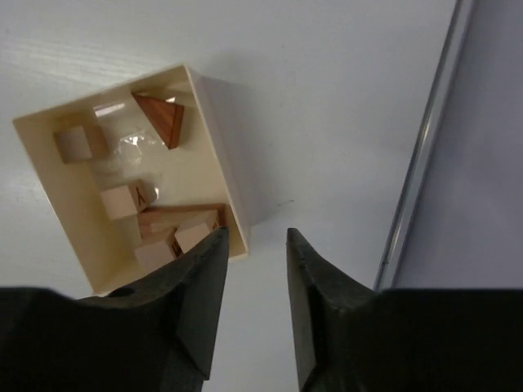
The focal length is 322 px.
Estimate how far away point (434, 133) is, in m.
0.33
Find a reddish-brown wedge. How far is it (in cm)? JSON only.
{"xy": [161, 120], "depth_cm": 29.3}
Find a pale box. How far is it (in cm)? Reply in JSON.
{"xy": [214, 138], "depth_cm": 29.1}
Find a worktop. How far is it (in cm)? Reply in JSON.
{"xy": [327, 99], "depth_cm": 32.0}
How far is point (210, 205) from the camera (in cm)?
34.0
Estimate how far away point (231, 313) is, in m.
0.38
